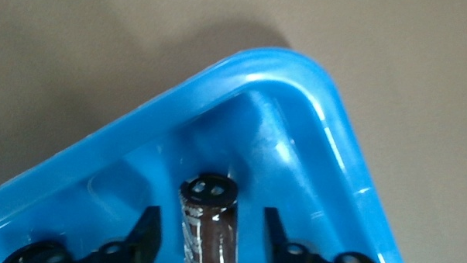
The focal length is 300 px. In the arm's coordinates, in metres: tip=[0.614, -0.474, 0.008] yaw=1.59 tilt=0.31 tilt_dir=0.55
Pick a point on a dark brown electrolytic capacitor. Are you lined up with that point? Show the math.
Dark brown electrolytic capacitor: pixel (207, 240)
Spot straight below the gripper: (211, 232)
Error right in the picture ≈ -0.003 m
Error up in the picture ≈ 0.008 m (as if seen from straight overhead; perspective puts the point's pixel below the landing spot)
Picture right, in the arm's axes = (cos(yaw), sin(yaw)) = (cos(1.59), sin(1.59)) = (-0.019, 1.000)
Picture up, in the arm's axes = (-sin(yaw), cos(yaw)) = (-1.000, -0.019)
Move = error right × picture right + error up × picture up = -0.003 × (-0.019, 1.000) + 0.008 × (-1.000, -0.019) = (-0.008, -0.003) m
New position = tip + move = (0.614, -0.474) + (-0.008, -0.003) = (0.606, -0.477) m
Distance to move = √((-0.008)² + (-0.003)²) = 0.009 m
Lined up (within 0.02 m)? 0.009 < 0.02, so yes
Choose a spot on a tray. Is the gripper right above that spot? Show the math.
Tray: pixel (236, 77)
Spot straight below the gripper: (211, 232)
Error right in the picture ≈ 0.011 m
Error up in the picture ≈ 0.090 m
Picture right, in the arm's axes = (cos(yaw), sin(yaw)) = (cos(1.59), sin(1.59)) = (-0.019, 1.000)
Picture up, in the arm's axes = (-sin(yaw), cos(yaw)) = (-1.000, -0.019)
Move = error right × picture right + error up × picture up = 0.011 × (-0.019, 1.000) + 0.090 × (-1.000, -0.019) = (-0.090, 0.009) m
New position = tip + move = (0.614, -0.474) + (-0.090, 0.009) = (0.524, -0.465) m
Distance to move = √((-0.090)² + 0.009²) = 0.090 m
Lined up (within 0.02 m)? 0.090 ≥ 0.02, so no
